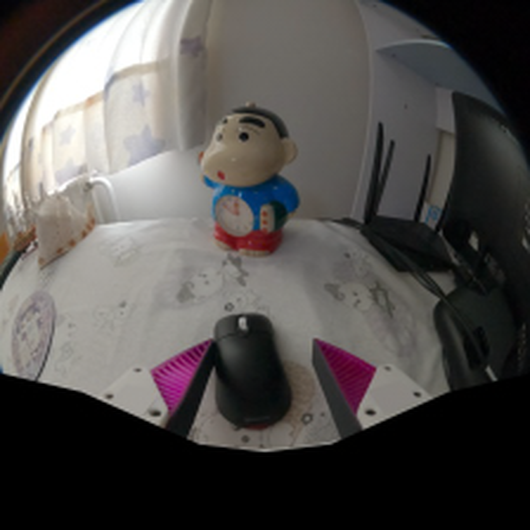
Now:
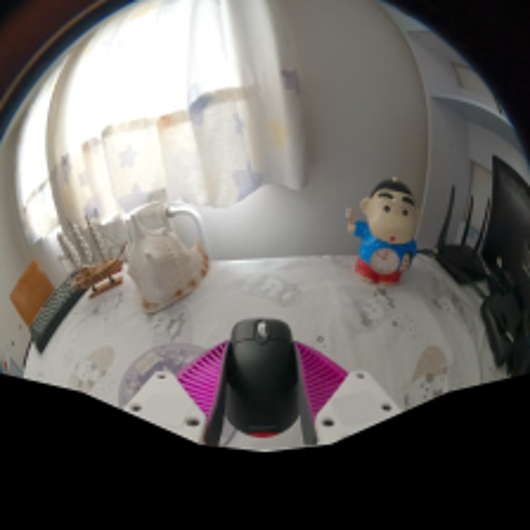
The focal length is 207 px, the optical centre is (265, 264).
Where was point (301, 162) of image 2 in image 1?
[190, 120]
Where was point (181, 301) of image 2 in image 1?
[59, 258]
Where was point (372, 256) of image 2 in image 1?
[219, 209]
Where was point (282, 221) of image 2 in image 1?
[184, 188]
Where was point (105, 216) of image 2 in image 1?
[49, 189]
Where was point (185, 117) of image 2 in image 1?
[103, 96]
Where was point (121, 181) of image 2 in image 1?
[60, 156]
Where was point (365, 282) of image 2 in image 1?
[220, 248]
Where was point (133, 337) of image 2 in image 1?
[28, 286]
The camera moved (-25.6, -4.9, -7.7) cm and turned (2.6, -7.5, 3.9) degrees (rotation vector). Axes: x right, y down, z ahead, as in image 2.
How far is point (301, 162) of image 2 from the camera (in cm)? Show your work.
Match in image 1: (190, 120)
Lens distortion: too large to triangulate
Estimated depth ≈ 51.2 cm
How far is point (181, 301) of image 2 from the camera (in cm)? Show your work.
Match in image 1: (59, 258)
Lens distortion: too large to triangulate
Estimated depth ≈ 42.5 cm
